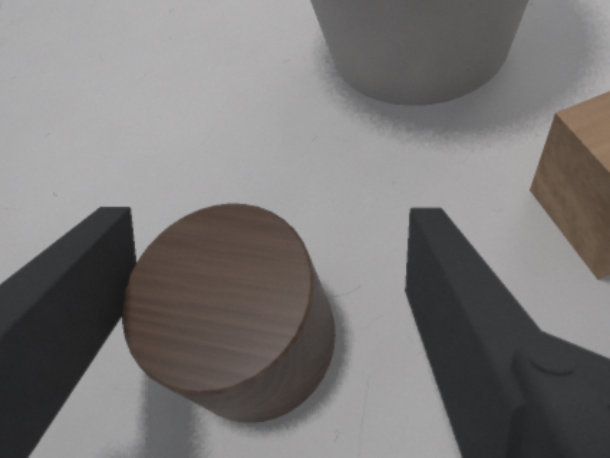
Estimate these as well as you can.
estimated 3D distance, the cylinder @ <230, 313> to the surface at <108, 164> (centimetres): 9.3
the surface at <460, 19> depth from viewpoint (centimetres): 12.1
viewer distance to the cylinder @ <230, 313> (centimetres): 9.9
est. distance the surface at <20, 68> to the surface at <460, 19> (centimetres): 17.5
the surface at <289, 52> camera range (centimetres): 17.7
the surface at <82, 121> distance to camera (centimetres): 17.9
